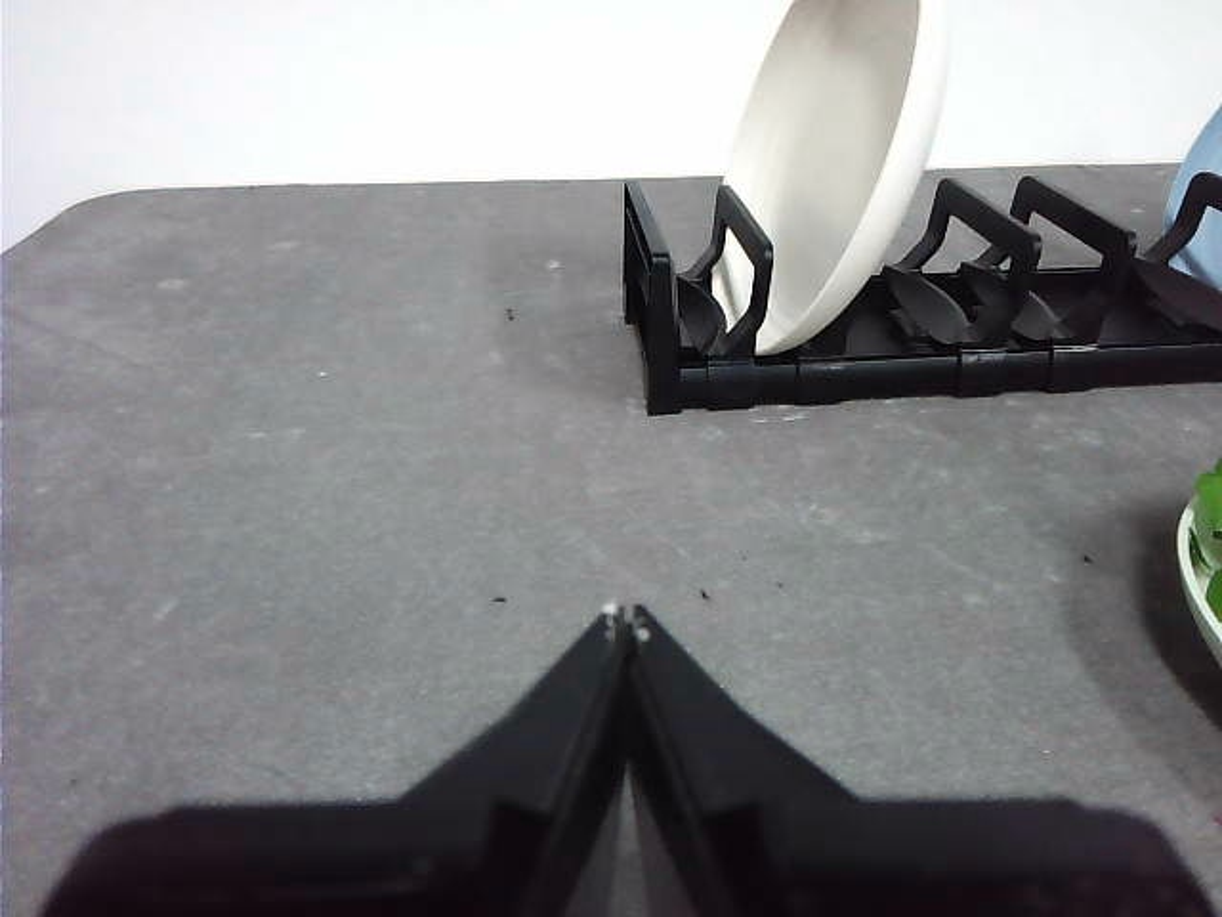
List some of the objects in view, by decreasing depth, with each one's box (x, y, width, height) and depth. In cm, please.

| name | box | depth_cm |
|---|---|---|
| white plate | [714, 0, 233, 353] | 44.4 |
| black dish rack | [622, 172, 600, 243] | 42.7 |

